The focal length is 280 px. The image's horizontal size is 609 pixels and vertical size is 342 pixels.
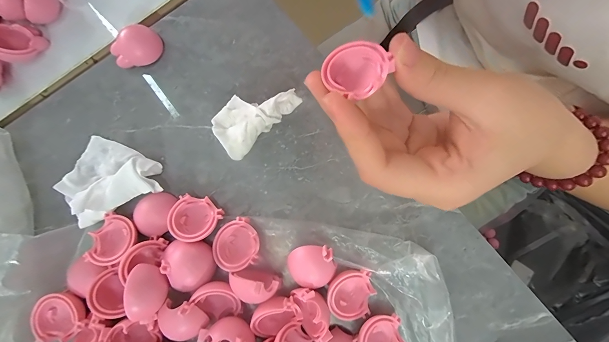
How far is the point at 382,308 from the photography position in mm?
178

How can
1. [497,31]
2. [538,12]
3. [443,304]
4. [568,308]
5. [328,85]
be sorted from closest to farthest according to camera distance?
1. [328,85]
2. [443,304]
3. [538,12]
4. [497,31]
5. [568,308]

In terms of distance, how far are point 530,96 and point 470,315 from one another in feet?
0.433

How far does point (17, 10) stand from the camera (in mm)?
193

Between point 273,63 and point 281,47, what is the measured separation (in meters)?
0.014

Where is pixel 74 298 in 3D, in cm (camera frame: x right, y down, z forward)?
(-14.1, 7.8, 17.2)

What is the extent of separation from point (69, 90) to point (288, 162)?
170mm

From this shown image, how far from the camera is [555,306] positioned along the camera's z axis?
27.43 inches

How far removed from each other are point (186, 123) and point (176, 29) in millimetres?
74

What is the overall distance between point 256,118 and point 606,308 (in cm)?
93.8

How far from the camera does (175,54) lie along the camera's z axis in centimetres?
20.8

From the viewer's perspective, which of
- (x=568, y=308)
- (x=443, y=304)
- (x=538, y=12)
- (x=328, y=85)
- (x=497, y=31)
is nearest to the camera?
(x=328, y=85)

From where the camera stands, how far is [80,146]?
0.198 metres

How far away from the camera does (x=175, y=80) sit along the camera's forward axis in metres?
0.206

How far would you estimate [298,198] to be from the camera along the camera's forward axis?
0.190 m

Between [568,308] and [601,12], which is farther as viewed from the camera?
[568,308]

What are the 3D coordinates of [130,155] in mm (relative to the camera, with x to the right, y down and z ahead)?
(-119, -10, 193)

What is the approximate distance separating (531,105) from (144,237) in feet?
0.752

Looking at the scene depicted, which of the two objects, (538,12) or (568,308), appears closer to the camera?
(538,12)

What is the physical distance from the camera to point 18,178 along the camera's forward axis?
18.3 cm

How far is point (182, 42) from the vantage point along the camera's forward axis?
0.690 ft

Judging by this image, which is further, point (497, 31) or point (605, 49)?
point (497, 31)

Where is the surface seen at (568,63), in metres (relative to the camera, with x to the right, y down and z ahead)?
(0.191, -0.078, 0.205)
